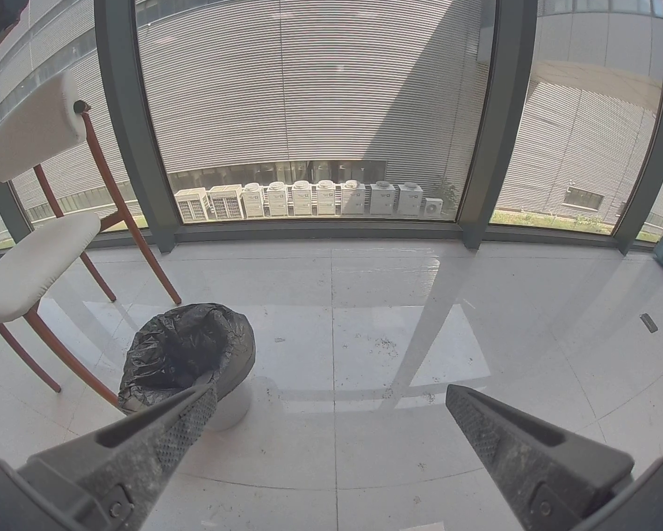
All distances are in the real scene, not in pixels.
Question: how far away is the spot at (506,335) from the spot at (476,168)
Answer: 0.670 meters

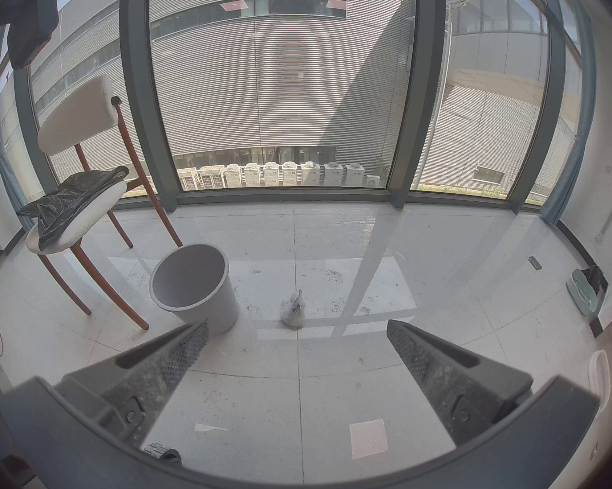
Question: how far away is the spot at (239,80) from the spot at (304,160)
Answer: 0.546 meters

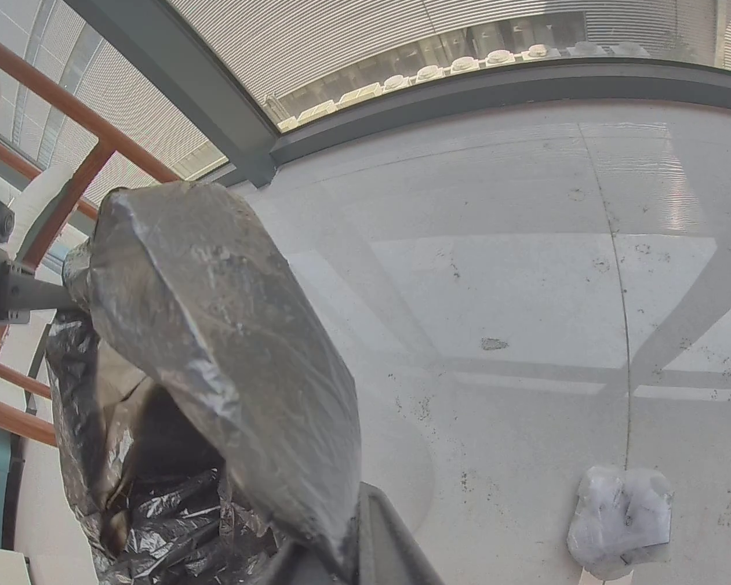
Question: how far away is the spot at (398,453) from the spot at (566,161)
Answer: 0.494 meters

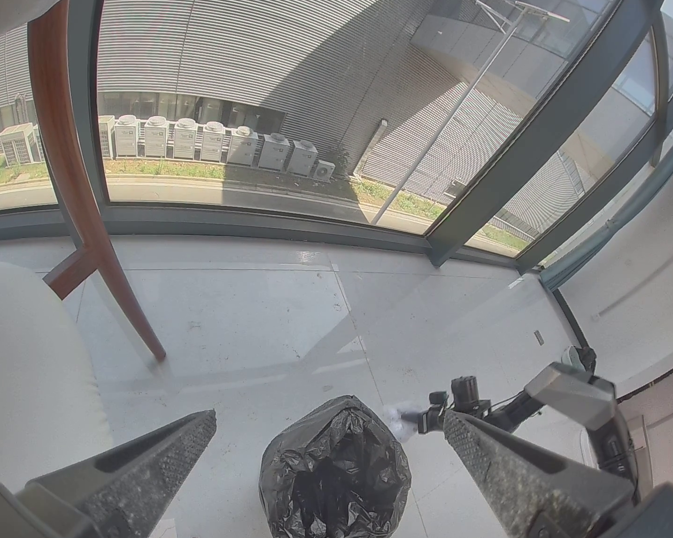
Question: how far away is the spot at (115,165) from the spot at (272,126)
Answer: 0.421 meters

